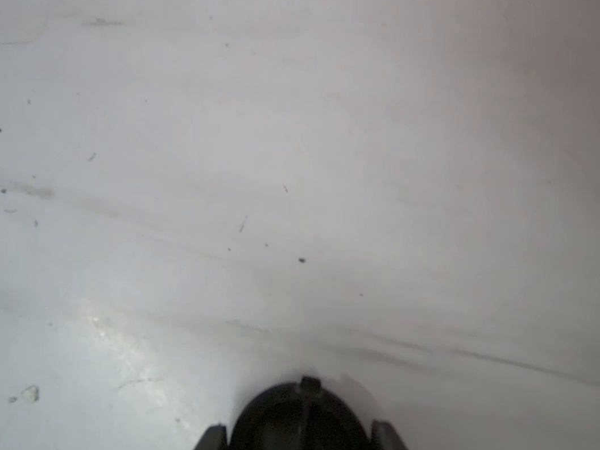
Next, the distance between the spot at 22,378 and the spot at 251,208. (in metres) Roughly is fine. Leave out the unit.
0.08

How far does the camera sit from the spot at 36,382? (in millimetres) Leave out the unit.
108

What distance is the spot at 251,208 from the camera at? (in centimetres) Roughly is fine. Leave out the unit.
11

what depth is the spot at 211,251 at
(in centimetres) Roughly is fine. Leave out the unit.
11

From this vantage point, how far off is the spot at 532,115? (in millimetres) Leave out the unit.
101

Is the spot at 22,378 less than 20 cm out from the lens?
yes

